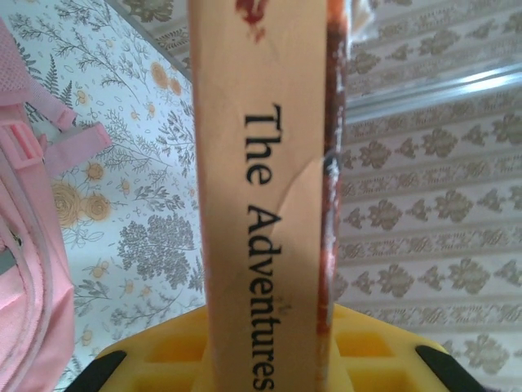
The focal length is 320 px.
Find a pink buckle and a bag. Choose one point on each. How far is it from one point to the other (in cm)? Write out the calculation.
Pink buckle: pixel (22, 149), depth ≈ 21.9 cm
Bag: pixel (37, 312), depth ≈ 20.4 cm
Gap in the image plane ≈ 11.0 cm
Depth gap = 21.9 - 20.4 = 1.5 cm
Total distance = √(gap in the image plane² + depth gap²) = √(11.0² + 1.5²) = 11.1 cm
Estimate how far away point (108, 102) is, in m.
0.38
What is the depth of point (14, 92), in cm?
22.8
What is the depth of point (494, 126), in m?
0.65
